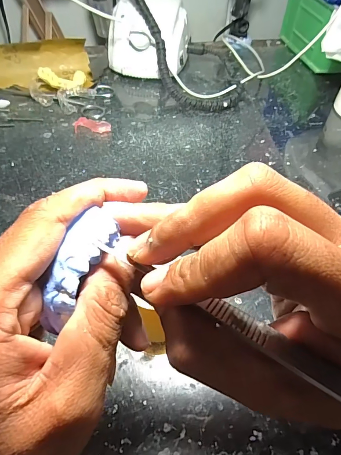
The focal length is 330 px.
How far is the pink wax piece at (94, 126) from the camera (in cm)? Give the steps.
Edges: (72, 124), (111, 127)
True size ≈ 4.5 cm
Size in pixels = √((111 - 72)² + (127 - 124)²) = 39 px
Depth = focal length × true size / size in pixels = 330 × 4.5 / 39 = 38.1 cm
